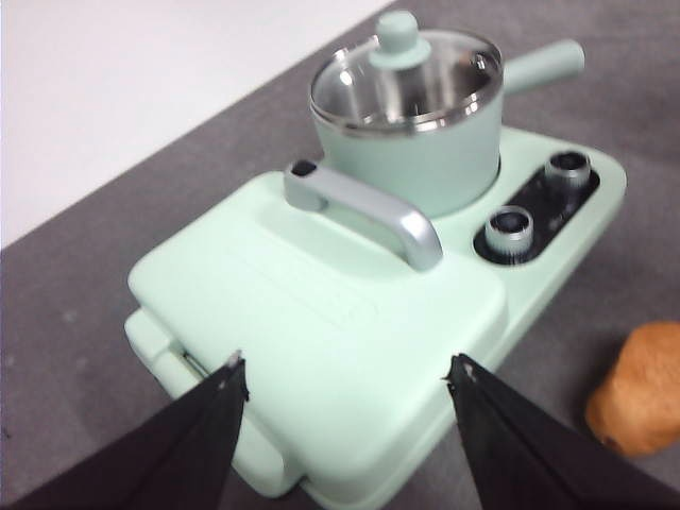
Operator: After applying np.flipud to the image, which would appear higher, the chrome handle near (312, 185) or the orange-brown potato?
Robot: The orange-brown potato.
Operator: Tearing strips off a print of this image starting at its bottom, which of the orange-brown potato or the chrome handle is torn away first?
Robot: The orange-brown potato.
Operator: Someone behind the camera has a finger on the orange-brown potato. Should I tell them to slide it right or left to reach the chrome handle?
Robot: Left.
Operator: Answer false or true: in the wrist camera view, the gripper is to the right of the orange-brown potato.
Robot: False.
